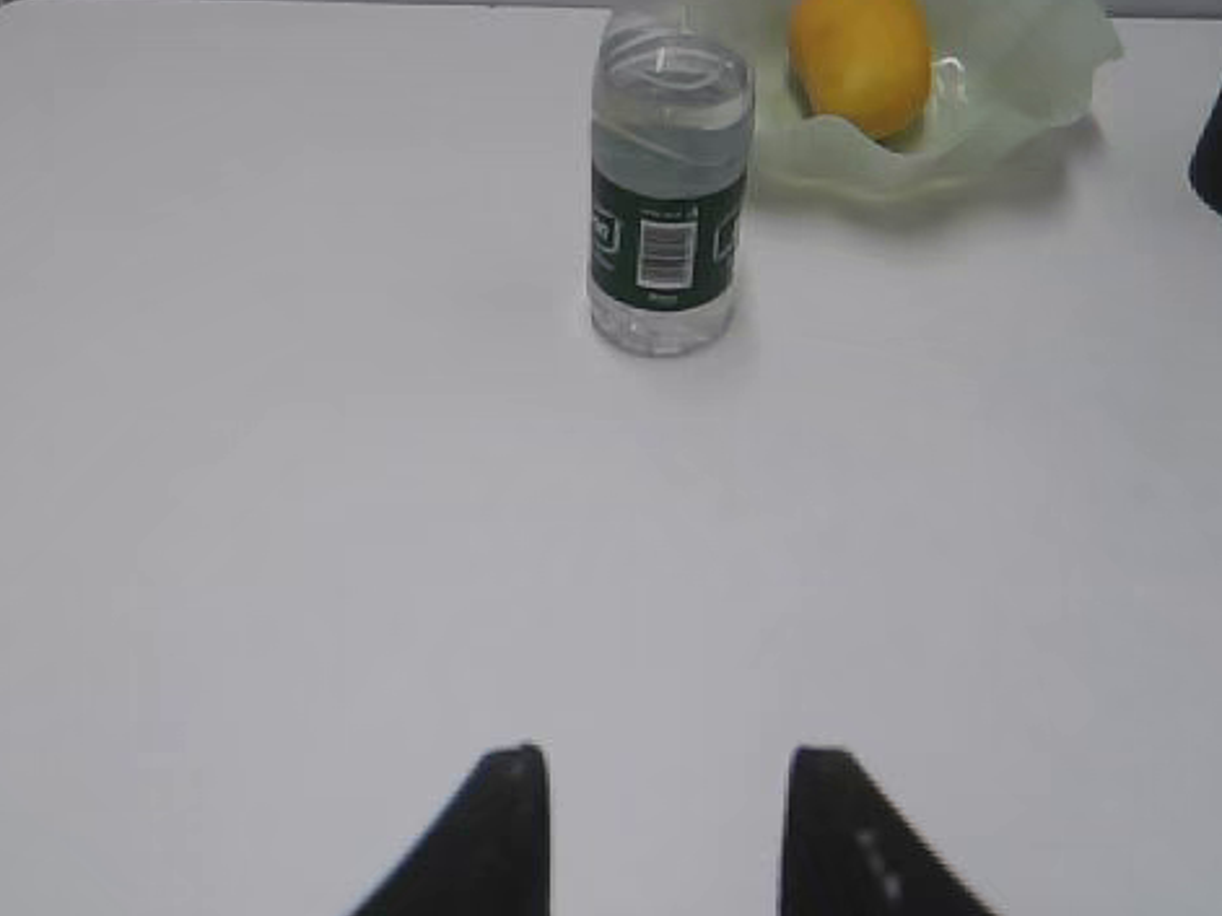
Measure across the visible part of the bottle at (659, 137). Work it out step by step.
Real span ≈ 5.6 cm
Edges: (592, 137), (750, 139)
Span in pixels = √((750 − 592)² + (139 − 137)²) = 158 px
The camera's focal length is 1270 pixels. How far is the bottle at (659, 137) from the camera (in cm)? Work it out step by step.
Distance from the camera = focal length × real span ÷ span in pixels = 1270 × 5.6 ÷ 158 = 45.0 cm
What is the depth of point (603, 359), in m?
0.503
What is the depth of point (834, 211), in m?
0.575
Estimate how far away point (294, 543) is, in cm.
43.5
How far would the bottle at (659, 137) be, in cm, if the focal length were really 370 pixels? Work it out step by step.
Distance from the camera = focal length × real span ÷ span in pixels = 370 × 5.6 ÷ 158 = 13.1 cm
